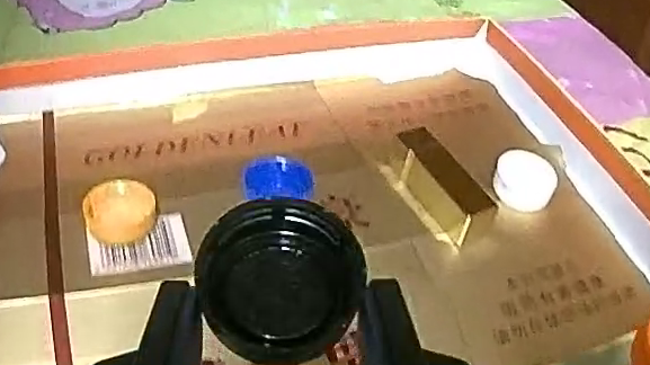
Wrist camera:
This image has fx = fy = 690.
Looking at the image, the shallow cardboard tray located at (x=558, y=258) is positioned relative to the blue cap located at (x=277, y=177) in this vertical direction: down.
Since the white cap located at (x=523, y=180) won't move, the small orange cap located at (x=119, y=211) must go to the right in the image to meet it.
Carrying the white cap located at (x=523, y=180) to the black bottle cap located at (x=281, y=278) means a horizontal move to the left in the frame.
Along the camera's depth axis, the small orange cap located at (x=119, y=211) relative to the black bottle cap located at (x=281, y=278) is farther.
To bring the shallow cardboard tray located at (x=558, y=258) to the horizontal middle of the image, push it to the left.
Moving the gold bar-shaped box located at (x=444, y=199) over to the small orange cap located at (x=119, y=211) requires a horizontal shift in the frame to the left.
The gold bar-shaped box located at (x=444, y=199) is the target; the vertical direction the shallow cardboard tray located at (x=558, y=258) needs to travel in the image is up.
